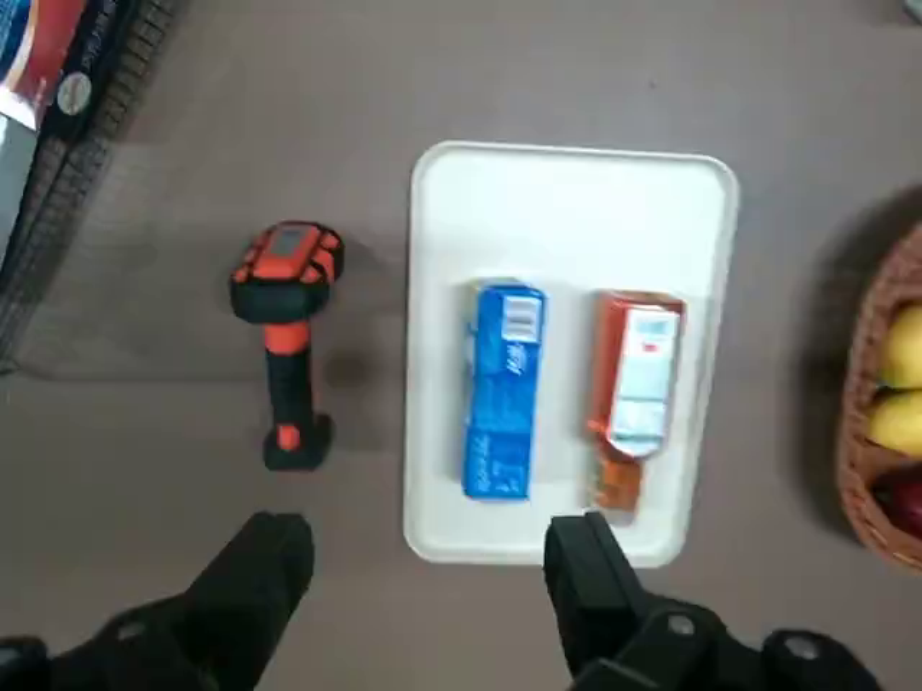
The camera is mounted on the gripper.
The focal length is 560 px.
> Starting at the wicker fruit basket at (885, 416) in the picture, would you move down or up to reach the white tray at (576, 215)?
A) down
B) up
B) up
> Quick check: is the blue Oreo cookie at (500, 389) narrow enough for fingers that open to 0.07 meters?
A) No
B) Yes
B) Yes
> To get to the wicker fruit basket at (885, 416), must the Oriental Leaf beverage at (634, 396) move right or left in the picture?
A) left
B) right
B) right
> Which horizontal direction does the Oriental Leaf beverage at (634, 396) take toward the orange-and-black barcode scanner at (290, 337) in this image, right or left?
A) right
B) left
B) left
